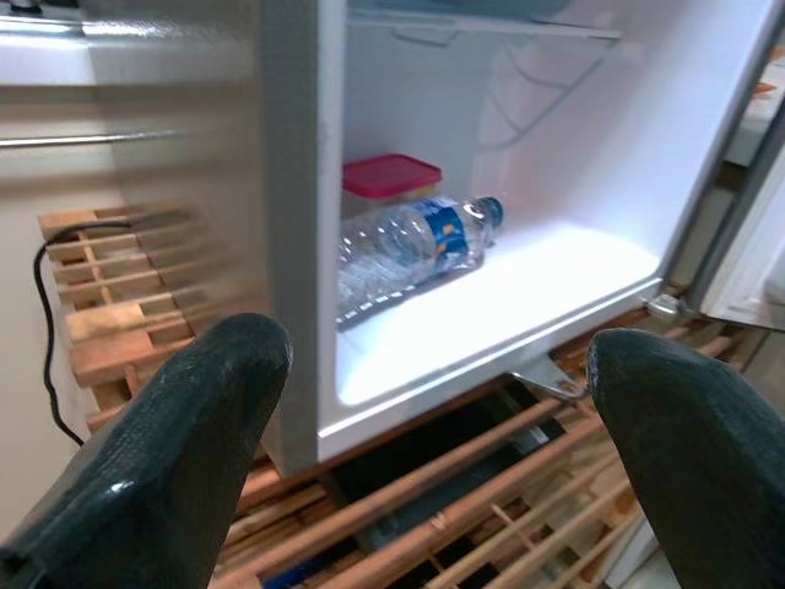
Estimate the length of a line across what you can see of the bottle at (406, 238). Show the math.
Real size ≈ 6.9 cm
Edges: (391, 206), (430, 288)
Apparent size = √((430 − 391)² + (288 − 206)²) = 91 px
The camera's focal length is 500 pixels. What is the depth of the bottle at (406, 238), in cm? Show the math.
Depth = focal length × real size / apparent size = 500 × 6.9 / 91 = 37.9 cm
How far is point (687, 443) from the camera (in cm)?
7.2
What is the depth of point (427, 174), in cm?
41.0
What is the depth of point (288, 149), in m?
0.180
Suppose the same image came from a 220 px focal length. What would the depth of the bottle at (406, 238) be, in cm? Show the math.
Depth = focal length × real size / apparent size = 220 × 6.9 / 91 = 16.7 cm
